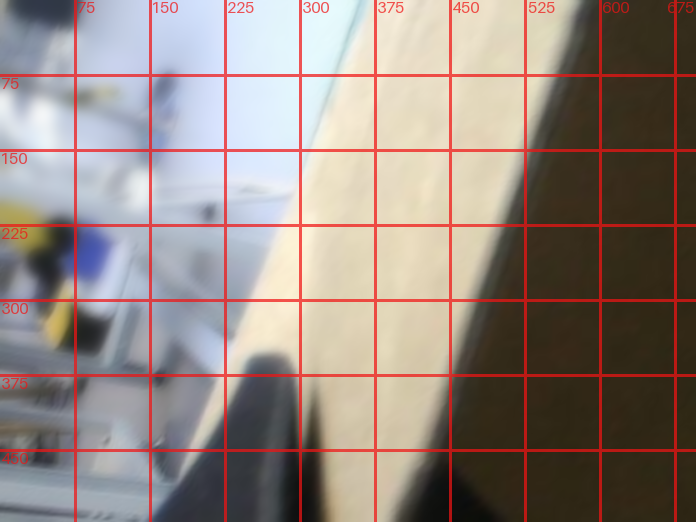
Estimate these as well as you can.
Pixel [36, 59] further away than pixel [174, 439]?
Yes

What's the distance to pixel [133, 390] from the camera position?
10.9 ft

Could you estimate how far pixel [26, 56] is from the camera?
17.1 ft

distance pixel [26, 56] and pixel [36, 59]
0.2 ft

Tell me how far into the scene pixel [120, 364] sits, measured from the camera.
10.7 ft

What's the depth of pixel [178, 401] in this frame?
9.8 ft

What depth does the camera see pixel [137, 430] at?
10.5 ft

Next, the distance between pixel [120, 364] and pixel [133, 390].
0.4 ft

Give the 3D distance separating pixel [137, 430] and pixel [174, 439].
1.0 ft

